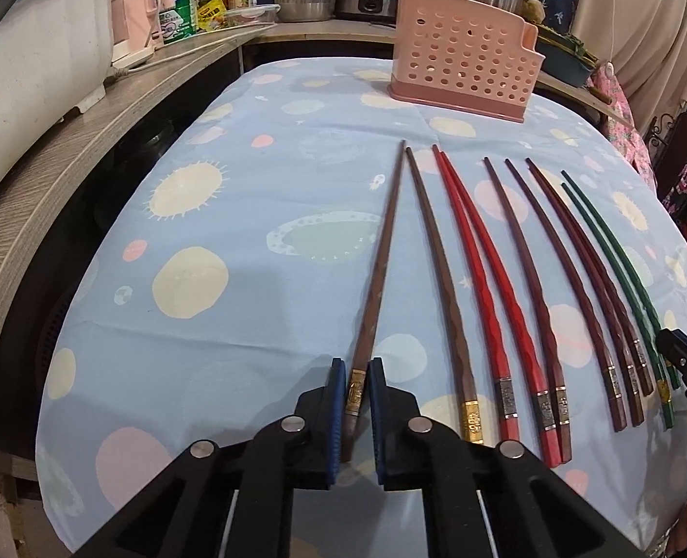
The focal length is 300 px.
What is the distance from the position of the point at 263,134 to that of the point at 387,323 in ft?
0.68

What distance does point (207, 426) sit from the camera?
0.359 ft

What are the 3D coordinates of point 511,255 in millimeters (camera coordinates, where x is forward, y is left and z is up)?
(168, -106, 16)

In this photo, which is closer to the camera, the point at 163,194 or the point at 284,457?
the point at 284,457

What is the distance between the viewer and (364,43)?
1.613 feet

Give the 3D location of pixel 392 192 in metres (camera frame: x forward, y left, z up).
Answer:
(0.196, -0.033, 0.059)

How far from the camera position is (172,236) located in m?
0.17

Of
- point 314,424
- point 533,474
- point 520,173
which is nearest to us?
point 533,474

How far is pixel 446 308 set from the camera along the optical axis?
0.15 meters

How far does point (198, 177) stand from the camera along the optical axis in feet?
0.68

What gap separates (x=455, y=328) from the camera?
139mm

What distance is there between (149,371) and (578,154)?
0.48 m

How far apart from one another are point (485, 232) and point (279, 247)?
0.13m

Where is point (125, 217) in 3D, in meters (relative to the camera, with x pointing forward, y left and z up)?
(0.184, 0.170, 0.049)

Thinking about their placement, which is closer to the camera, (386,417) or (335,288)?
(386,417)

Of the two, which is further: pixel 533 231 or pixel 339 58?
pixel 339 58

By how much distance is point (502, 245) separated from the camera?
172 millimetres

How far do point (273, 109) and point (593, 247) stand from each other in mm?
330

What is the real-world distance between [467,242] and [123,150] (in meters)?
0.52

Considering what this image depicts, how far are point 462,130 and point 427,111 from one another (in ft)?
0.16

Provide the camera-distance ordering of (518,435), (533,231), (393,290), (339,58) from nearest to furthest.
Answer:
(518,435) < (393,290) < (533,231) < (339,58)

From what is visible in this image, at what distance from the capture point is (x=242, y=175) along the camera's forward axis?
206mm

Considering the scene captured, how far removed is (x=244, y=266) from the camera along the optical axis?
0.520 ft
